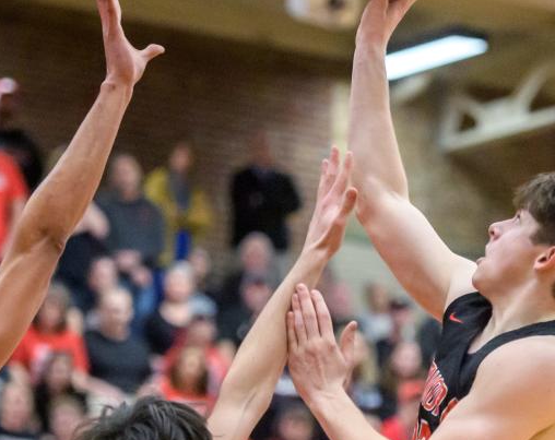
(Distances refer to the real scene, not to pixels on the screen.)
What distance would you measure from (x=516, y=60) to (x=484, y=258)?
739 inches

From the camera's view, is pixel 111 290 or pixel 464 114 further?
pixel 464 114

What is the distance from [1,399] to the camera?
14.2 m

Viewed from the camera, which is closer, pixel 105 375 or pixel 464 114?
pixel 105 375

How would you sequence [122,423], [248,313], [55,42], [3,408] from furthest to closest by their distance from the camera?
[55,42], [248,313], [3,408], [122,423]

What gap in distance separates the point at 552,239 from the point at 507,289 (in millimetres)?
180

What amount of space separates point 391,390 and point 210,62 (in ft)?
23.4

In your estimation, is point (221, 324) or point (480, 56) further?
point (480, 56)

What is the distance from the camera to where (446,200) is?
1008 inches

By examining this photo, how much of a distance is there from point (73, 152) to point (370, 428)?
0.90 m

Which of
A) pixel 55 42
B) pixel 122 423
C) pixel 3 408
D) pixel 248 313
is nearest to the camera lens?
pixel 122 423

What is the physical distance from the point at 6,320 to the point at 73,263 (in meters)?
11.8

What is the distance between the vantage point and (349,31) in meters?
24.6

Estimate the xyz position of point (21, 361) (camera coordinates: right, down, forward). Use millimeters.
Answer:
(-1472, 816, 15177)

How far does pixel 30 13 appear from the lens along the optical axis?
73.9ft

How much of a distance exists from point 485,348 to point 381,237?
938mm

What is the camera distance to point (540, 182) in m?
6.00

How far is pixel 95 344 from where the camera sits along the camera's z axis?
15.9 metres

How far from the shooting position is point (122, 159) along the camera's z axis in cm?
1858

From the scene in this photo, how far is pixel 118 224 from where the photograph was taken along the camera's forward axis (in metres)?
18.3

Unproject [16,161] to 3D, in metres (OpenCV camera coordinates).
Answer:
(-1.76, -0.40, 17.89)

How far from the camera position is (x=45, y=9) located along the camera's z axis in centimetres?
2260

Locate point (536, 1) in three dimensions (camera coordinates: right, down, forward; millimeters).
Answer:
(1843, -1553, 18927)
